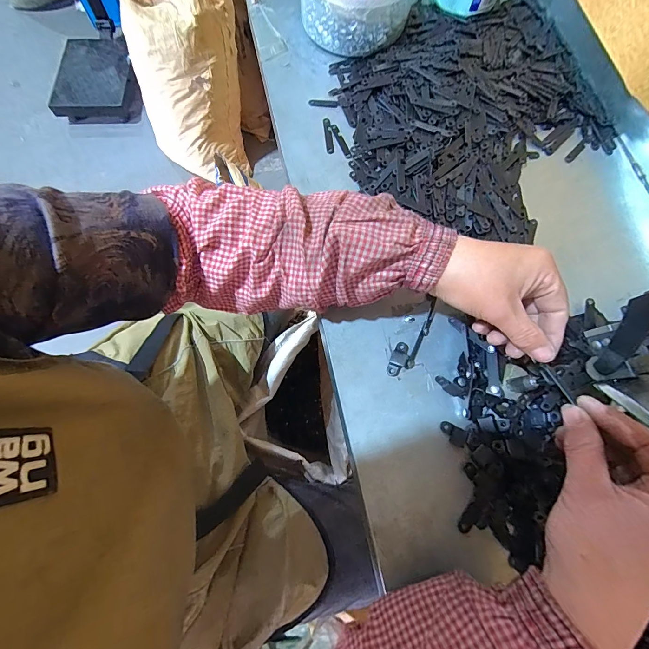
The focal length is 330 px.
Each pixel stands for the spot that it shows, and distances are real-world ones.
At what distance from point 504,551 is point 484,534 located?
0.066 feet

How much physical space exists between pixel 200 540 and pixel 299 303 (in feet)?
1.008

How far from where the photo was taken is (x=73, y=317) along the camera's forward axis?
0.215 m

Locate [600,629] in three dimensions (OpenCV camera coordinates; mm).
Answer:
(149, 165, 195)

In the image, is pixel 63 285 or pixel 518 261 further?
pixel 518 261

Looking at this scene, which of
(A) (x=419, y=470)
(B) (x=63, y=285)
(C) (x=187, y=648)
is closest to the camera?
(B) (x=63, y=285)

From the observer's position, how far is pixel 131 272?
23.1 cm

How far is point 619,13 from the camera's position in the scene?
106.8 centimetres

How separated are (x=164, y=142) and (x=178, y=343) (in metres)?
1.030

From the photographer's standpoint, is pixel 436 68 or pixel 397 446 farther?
pixel 436 68

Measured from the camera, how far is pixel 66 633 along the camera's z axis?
16.3 cm

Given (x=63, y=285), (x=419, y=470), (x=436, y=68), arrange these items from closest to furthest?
1. (x=63, y=285)
2. (x=419, y=470)
3. (x=436, y=68)

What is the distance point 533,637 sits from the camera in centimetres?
19.9

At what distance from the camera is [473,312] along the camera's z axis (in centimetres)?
26.5

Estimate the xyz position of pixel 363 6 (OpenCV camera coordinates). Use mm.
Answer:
(45, -375, 387)

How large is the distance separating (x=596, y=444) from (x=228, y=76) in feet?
4.369

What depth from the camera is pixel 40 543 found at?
0.578 ft

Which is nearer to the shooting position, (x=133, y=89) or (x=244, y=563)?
(x=244, y=563)

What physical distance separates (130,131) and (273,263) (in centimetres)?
155.4

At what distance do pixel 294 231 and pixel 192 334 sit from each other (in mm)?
343

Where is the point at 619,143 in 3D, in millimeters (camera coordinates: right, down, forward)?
(347, -216, 414)

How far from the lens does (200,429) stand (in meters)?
0.439

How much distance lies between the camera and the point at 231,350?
0.573 meters
